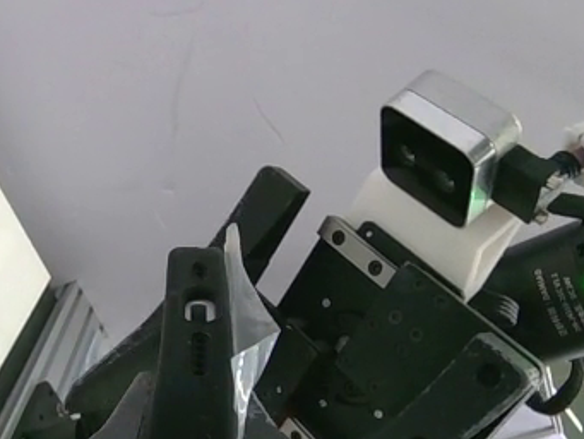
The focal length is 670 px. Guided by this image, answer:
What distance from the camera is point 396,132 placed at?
25.0cm

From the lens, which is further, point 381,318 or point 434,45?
point 434,45

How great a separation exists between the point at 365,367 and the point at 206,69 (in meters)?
0.560

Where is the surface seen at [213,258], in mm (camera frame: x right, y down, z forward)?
(-16, 8, 135)

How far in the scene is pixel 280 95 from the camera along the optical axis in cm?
77.5

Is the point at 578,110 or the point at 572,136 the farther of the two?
the point at 578,110

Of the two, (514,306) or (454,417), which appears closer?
(454,417)

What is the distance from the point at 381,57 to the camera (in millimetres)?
767

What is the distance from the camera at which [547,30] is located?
0.769 meters

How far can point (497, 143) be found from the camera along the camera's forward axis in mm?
234

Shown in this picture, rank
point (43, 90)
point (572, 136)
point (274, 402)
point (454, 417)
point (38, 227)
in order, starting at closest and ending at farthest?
point (454, 417) → point (572, 136) → point (274, 402) → point (43, 90) → point (38, 227)

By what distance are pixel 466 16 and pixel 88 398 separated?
0.640 metres

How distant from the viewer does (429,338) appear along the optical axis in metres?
0.249

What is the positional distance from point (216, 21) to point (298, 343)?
21.29 inches

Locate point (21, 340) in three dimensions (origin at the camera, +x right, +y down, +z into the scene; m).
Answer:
(-0.277, 0.122, 0.653)

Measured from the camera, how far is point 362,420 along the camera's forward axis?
0.263 meters

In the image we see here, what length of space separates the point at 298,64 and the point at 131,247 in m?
0.296

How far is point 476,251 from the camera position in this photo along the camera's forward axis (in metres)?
0.255

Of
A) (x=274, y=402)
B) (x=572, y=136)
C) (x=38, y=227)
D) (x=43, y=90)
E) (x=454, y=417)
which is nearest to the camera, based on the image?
(x=454, y=417)

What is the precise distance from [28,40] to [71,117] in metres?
0.093

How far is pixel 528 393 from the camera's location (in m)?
0.223

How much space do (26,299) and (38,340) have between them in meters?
0.047

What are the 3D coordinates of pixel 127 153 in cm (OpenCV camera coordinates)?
(-19.3, -7.7, 78.6)
